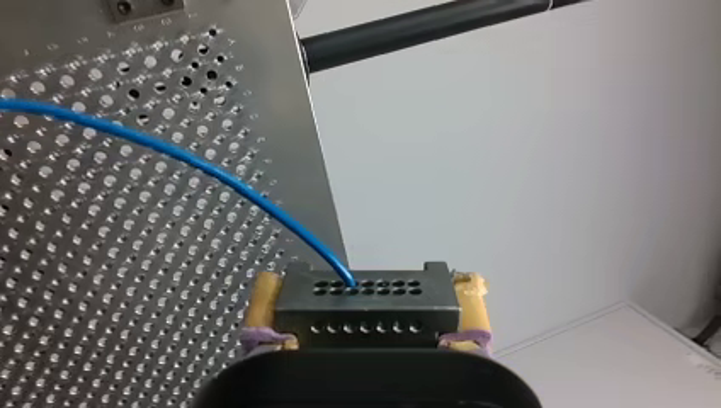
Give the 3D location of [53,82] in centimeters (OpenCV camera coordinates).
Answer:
(-22.4, -9.8, 37.2)

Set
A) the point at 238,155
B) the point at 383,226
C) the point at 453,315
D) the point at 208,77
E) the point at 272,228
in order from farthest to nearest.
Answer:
the point at 383,226
the point at 272,228
the point at 238,155
the point at 208,77
the point at 453,315

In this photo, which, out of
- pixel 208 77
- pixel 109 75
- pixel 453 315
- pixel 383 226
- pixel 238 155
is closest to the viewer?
pixel 453 315

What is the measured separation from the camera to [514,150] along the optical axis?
1.316 metres

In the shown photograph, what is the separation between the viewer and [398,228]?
1.303m

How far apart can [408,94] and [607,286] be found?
36.56 inches

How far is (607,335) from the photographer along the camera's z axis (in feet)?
5.046

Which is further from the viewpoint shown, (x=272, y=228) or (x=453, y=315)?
(x=272, y=228)

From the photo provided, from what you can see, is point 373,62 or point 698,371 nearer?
point 373,62

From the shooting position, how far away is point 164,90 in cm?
39.9

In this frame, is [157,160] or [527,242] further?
[527,242]

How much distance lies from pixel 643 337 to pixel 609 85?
29.04 inches

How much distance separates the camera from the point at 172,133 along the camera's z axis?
411 millimetres

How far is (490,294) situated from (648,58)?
75.3 centimetres

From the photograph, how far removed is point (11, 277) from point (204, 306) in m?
0.155

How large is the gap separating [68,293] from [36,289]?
2.4 cm

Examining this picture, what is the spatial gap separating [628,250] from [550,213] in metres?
0.343

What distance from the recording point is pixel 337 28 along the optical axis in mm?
1072

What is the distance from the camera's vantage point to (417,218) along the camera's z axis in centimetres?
130.7

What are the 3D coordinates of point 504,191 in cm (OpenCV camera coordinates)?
(37.4, -7.2, 135.4)

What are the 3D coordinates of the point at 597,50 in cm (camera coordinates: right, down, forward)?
(58.7, -42.0, 128.5)

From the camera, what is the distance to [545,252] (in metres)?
1.473

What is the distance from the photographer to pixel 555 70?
1.268 meters
